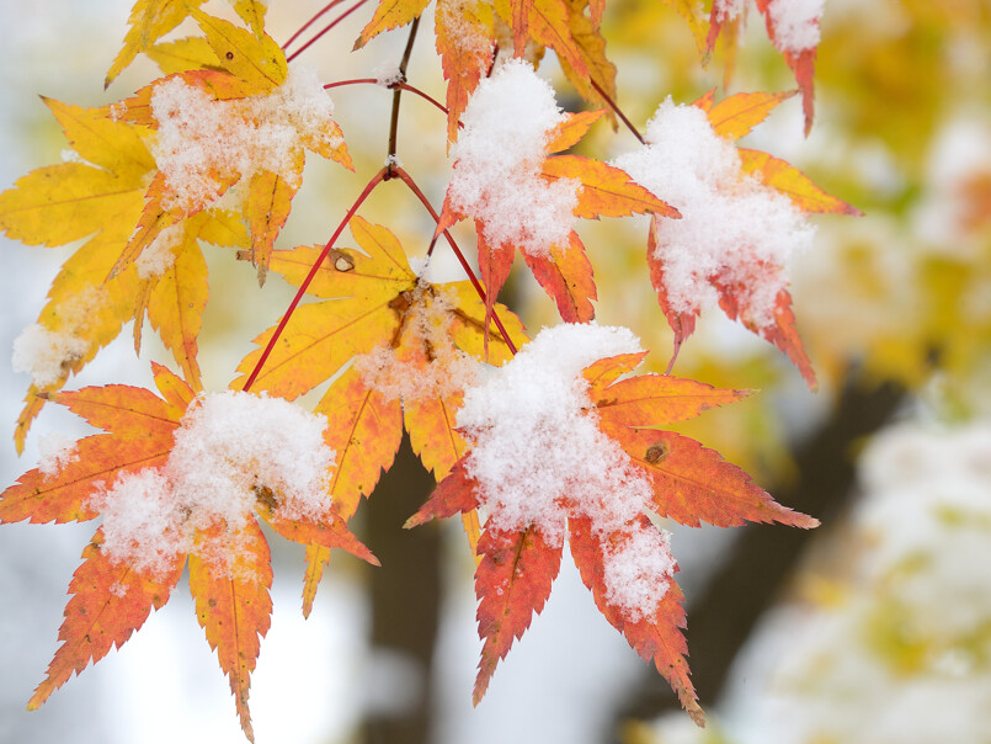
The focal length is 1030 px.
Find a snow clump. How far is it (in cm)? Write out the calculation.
Pixel: (565, 461)
Opposite edges: (512, 360), (644, 617)
Size in the image = √((644 - 512)² + (617 - 360)²) = 289 px
True size ≈ 3.9 cm
Distance from the camera = focal length × true size / size in the image = 1030 × 3.9 / 289 = 13.9 cm
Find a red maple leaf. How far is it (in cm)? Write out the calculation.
Pixel: (589, 492)
Opposite edges: (554, 329), (694, 719)
Size in the image = √((694 - 554)² + (719 - 329)²) = 414 px
True size ≈ 5.6 cm
Distance from the camera = focal length × true size / size in the image = 1030 × 5.6 / 414 = 13.9 cm
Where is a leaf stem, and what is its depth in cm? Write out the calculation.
Pixel: (312, 276)
Opposite edges: (243, 389), (387, 168)
Size in the image = √((387 - 243)² + (389 - 168)²) = 264 px
True size ≈ 4.0 cm
Distance from the camera = focal length × true size / size in the image = 1030 × 4.0 / 264 = 15.6 cm
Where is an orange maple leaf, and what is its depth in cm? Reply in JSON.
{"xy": [176, 515], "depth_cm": 14.0}
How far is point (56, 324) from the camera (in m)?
0.16
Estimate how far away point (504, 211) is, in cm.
14.3
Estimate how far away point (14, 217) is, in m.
0.16
